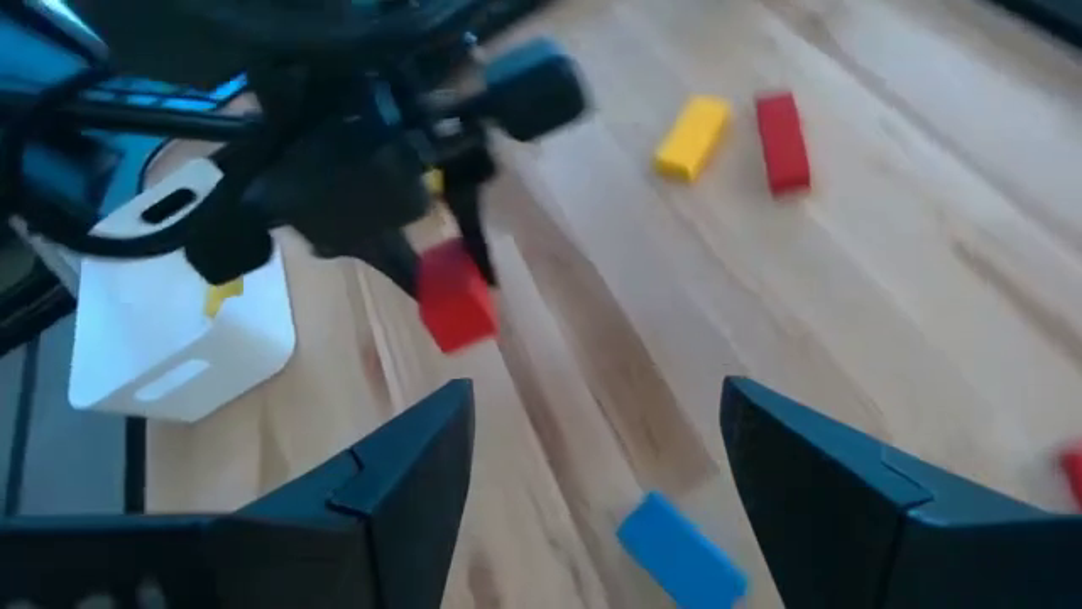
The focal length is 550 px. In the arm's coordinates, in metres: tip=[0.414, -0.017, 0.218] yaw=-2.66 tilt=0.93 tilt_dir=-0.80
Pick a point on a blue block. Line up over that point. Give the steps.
Blue block: at (688, 565)
Going straight down, the gripper lands at: (718, 536)
Error right in the picture ≈ -0.013 m
Error up in the picture ≈ -0.016 m
Picture right, in the arm's axes = (cos(yaw), sin(yaw)) = (cos(-2.66), sin(-2.66)) = (-0.886, -0.463)
Picture up, in the arm's axes = (-sin(yaw), cos(yaw)) = (0.463, -0.886)
Move = error right × picture right + error up × picture up = -0.013 × (-0.886, -0.463) + (-0.016) × (0.463, -0.886) = (0.004, 0.020) m
Target = tip + move = (0.414, -0.017) + (0.004, 0.020) = (0.418, 0.003) m
Distance to move = √(0.004² + 0.020²) = 0.02040 m
Lined up already (within 0.02 m)? 0.02040 ≥ 0.02, so no
